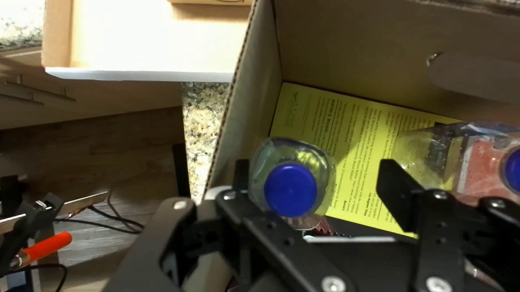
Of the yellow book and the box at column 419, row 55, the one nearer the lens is the box.
